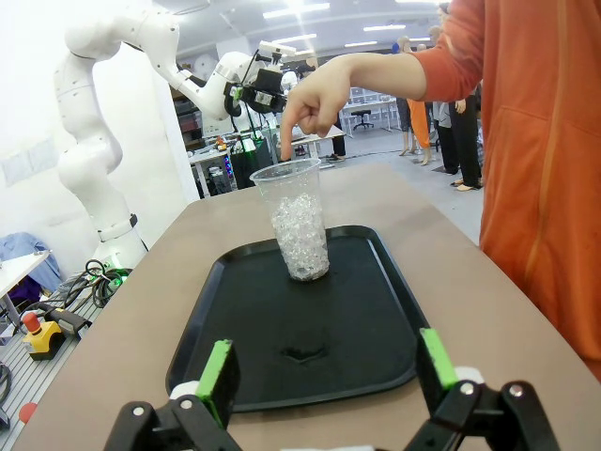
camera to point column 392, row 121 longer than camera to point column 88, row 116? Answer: Yes.
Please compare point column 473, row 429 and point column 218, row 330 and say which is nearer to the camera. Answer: Point column 473, row 429.
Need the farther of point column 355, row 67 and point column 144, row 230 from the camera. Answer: Point column 144, row 230.
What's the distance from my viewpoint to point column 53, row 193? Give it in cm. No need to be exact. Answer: Approximately 192 cm.
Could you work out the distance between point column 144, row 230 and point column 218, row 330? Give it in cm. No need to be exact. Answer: Approximately 179 cm.
